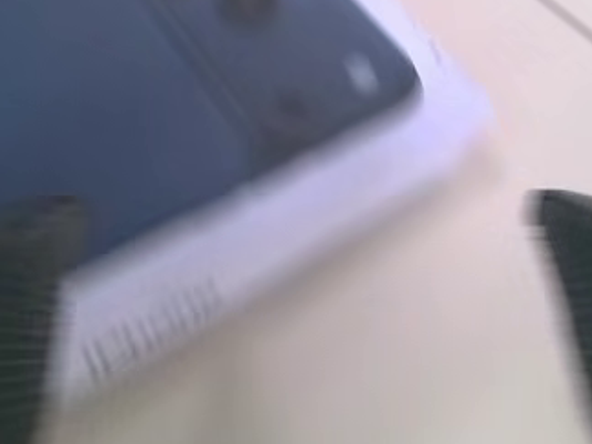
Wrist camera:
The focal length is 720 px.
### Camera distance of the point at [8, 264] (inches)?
2.9in or so.

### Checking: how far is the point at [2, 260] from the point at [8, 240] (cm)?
Straight line: 0.4cm.

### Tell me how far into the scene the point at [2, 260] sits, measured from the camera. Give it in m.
The depth is 0.072m.

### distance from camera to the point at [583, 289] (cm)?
It's roughly 9.4cm from the lens.

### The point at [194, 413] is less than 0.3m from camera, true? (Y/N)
Y

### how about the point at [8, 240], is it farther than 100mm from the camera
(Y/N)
N

